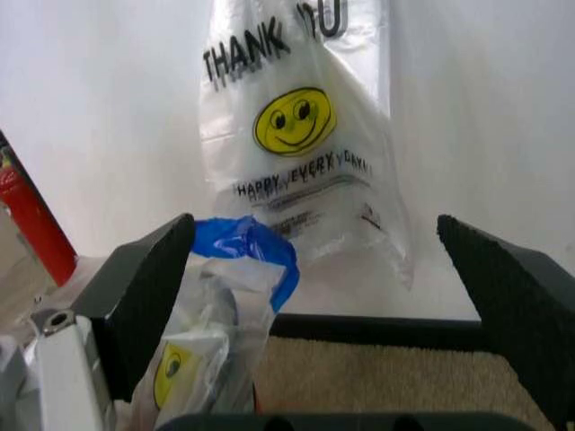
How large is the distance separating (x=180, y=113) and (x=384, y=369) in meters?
0.484

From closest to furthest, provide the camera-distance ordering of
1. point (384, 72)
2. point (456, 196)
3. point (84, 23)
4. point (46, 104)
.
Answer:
1. point (384, 72)
2. point (456, 196)
3. point (84, 23)
4. point (46, 104)

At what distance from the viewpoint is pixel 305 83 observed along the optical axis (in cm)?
35.4

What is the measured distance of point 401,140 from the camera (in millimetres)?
361

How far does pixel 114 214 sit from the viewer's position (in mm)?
671

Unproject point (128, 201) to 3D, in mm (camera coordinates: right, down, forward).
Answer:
(-343, -27, 631)

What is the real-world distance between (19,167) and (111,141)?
422 millimetres

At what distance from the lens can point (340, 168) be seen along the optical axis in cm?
40.0

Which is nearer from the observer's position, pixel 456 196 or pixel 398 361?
pixel 456 196

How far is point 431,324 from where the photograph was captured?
489 millimetres

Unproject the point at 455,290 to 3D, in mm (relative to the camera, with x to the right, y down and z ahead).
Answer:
(259, 83, 442)

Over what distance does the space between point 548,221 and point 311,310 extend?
387mm

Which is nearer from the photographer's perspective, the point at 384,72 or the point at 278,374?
the point at 384,72

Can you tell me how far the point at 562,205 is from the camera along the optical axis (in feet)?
1.049

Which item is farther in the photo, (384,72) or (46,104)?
(46,104)

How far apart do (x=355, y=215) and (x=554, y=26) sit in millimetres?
251

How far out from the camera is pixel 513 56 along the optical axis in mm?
288

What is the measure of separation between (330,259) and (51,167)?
697 millimetres

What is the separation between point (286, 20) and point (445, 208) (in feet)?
0.854

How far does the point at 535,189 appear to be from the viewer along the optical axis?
32.3 centimetres

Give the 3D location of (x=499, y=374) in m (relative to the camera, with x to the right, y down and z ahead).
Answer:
(0.331, 0.182, 0.447)

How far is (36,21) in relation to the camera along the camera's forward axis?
0.532 m

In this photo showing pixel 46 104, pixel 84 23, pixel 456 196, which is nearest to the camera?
pixel 456 196
